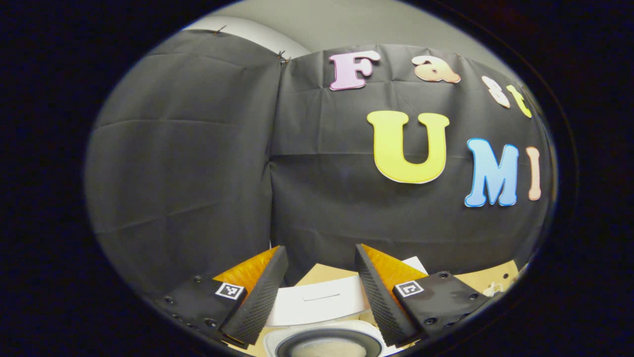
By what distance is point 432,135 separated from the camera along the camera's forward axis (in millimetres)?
507

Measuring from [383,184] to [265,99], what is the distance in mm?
796

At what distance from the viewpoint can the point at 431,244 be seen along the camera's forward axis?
51.5 cm

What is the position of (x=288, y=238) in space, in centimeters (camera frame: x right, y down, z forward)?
(-16.7, 35.8, 81.1)

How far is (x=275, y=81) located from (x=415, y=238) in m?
1.252

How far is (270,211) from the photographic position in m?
0.787

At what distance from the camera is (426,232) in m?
0.531

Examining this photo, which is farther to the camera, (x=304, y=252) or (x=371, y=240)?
(x=304, y=252)

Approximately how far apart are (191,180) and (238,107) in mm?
446

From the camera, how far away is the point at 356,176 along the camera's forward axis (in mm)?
661

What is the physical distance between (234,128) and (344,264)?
909 mm

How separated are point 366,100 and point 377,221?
62.4cm

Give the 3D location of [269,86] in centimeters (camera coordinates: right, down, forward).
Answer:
(-29.4, -65.4, 76.3)

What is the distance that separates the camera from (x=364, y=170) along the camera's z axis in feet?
2.125

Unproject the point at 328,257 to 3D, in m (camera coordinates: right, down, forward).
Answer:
(0.052, 0.433, 0.711)

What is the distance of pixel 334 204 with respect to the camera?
0.699m

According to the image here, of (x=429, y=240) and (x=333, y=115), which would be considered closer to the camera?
(x=429, y=240)

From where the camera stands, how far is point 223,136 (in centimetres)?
58.1

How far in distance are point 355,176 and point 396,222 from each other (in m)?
0.289

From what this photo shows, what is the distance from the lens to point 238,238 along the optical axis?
0.625 metres
